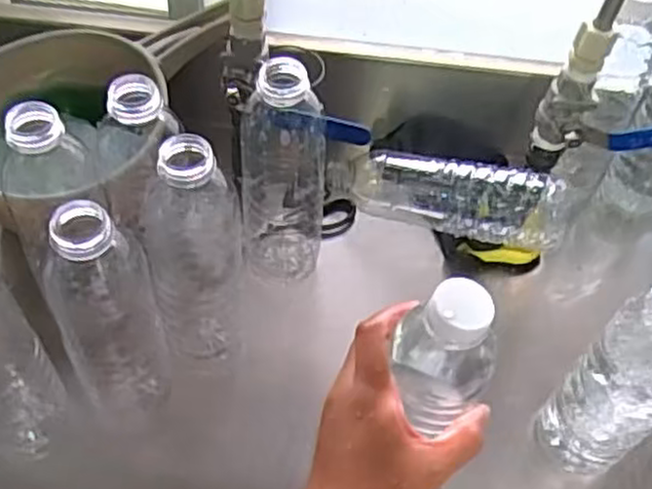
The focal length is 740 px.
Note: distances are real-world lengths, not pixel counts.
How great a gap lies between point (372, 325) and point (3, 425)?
0.961ft

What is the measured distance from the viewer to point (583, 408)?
0.483 meters

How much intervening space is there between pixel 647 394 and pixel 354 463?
0.186 metres

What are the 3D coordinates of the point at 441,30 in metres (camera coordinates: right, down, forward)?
(0.117, -0.217, 0.750)

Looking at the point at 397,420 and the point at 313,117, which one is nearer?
the point at 397,420

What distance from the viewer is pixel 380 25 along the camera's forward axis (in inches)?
29.47

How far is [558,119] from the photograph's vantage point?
563 mm

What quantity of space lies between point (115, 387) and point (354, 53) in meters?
0.346

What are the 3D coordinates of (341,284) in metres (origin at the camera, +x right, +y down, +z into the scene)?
(0.014, 0.037, 0.672)

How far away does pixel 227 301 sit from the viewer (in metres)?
0.585

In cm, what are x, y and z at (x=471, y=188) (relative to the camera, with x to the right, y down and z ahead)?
(11.5, -4.4, 58.6)

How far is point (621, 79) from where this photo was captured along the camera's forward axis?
572mm

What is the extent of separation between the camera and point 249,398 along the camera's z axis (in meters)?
0.563

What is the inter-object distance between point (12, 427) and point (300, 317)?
0.230m

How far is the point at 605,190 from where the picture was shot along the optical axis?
695 millimetres

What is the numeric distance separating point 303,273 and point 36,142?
0.857 feet

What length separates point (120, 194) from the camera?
52.4 cm

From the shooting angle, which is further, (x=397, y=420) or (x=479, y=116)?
(x=479, y=116)

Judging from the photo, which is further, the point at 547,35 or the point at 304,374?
the point at 547,35

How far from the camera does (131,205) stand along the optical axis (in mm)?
533

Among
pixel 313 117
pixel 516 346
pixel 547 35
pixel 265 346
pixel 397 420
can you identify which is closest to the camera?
pixel 397 420

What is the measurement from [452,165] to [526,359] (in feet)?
0.594

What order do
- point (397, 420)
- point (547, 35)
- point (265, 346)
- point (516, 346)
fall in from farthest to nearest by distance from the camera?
point (547, 35) > point (516, 346) > point (265, 346) > point (397, 420)
